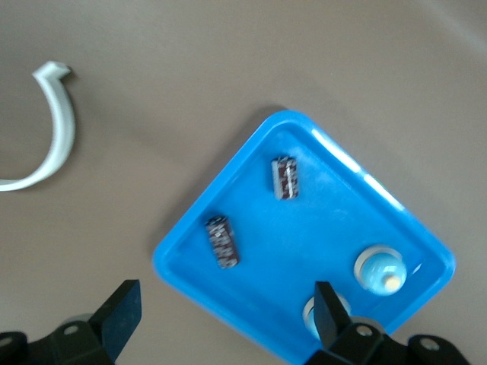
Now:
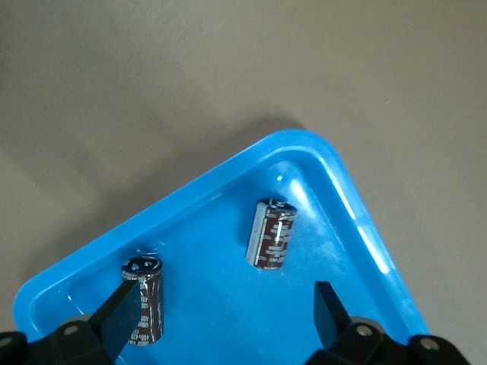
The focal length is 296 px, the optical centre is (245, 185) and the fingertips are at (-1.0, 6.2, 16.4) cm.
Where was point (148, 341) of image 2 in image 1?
[235, 263]
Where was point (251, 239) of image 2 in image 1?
[274, 185]
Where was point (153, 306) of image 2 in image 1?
[231, 240]
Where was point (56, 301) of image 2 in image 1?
[173, 258]
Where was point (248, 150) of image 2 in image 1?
[255, 133]
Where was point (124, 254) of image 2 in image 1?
[202, 219]
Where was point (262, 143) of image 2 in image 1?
[262, 126]
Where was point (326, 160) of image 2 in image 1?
[302, 123]
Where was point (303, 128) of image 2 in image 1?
[284, 108]
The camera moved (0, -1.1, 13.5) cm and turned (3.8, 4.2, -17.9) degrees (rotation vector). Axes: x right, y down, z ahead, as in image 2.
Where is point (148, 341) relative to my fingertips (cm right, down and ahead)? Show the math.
In image 1: (235, 263)
Lens distortion: small
Without the rotation = (235, 263) rotated by (-3.8, -4.2, 17.9) degrees = (186, 274)
Disparity in y = 274 - 341 = -67 px
Pixels from centre = 274 - 185 = 89 px
Depth = (focal length * move down - pixels from centre * move ahead) / disparity = (296 * (-1.1) - 89 * 13.5) / (-67) = (-325.6 - 1201.5) / (-67) = -1527.1 / (-67) = 22.8 cm
Right of the camera: about -7.6 cm
Down from the camera: about 12.2 cm
From the fingertips = (right, down, depth) - fingertips = (-7.6, 12.2, 22.8) - (-1.0, 6.2, 16.4) = (-6.6, 6.0, 6.4) cm
Is that point where the fingertips would close? no
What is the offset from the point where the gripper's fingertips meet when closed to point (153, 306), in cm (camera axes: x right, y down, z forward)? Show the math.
In image 1: (231, 240)
Lens distortion: small
Without the rotation = (231, 240) rotated by (-3.8, -4.2, 17.9) degrees = (189, 250)
Disparity in y = 250 - 306 = -56 px
Pixels from centre = 250 - 185 = 65 px
Depth = (focal length * move down - pixels from centre * move ahead) / disparity = (296 * (-1.1) - 65 * 13.5) / (-56) = (-325.6 - 877.5) / (-56) = -1203.1 / (-56) = 21.5 cm
Right of the camera = (x - centre x) * depth / focal length = (153 - 245) * 21.5 / 296 = -6.7 cm
Down from the camera = (y - centre y) * depth / focal length = (306 - 185) * 21.5 / 296 = 8.8 cm
From the fingertips = (right, down, depth) - fingertips = (-6.7, 8.8, 21.5) - (-1.0, 6.2, 16.4) = (-5.7, 2.6, 5.1) cm
Is that point where the fingertips would close? no
